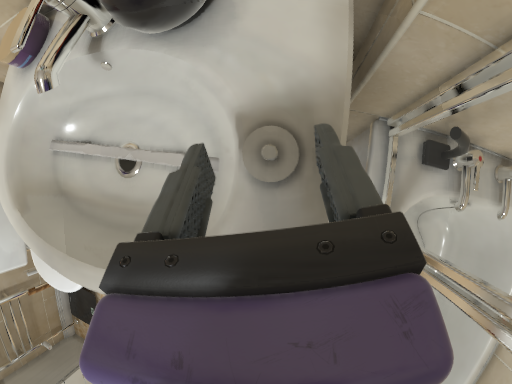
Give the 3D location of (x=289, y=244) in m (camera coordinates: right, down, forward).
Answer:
(0.009, 0.014, 0.064)

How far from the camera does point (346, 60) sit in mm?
181

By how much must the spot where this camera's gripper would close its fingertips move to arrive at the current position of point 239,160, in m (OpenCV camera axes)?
(-0.017, -0.002, 0.052)

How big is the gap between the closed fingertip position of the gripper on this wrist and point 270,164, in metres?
0.036

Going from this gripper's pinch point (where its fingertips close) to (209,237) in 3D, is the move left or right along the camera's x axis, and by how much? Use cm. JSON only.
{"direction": "left", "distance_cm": 1.7}

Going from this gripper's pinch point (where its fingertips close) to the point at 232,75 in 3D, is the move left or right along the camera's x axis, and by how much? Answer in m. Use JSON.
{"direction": "left", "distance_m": 0.024}

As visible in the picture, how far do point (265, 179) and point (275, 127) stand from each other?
0.041 meters

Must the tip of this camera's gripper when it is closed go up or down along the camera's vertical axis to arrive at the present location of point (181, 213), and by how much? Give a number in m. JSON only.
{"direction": "down", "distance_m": 0.034}

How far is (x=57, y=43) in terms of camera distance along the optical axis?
0.156 metres

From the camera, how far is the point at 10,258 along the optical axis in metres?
0.755

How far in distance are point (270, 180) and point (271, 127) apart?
0.041m

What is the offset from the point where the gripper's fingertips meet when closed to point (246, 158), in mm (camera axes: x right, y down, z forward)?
(-11, -1, 38)

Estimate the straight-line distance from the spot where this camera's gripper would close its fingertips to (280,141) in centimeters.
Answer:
3.9

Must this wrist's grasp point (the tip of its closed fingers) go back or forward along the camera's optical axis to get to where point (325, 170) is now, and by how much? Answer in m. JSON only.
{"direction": "back", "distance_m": 0.046}

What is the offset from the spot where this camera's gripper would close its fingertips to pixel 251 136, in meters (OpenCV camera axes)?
(-0.007, -0.018, 0.036)

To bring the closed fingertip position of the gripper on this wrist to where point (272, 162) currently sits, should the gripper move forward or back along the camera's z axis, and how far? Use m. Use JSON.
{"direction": "forward", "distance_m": 0.035}

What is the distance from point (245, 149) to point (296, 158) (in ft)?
0.131

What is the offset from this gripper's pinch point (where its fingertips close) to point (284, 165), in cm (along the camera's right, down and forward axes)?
(1.8, 0.5, 3.4)

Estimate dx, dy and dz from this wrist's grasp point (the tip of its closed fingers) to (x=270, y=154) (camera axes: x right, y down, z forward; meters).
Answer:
(0.007, -0.002, 0.025)

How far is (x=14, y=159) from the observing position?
0.881 feet
